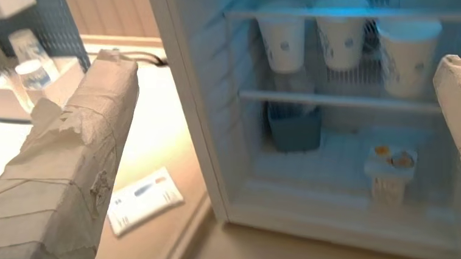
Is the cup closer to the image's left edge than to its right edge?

no

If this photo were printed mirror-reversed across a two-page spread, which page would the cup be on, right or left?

left

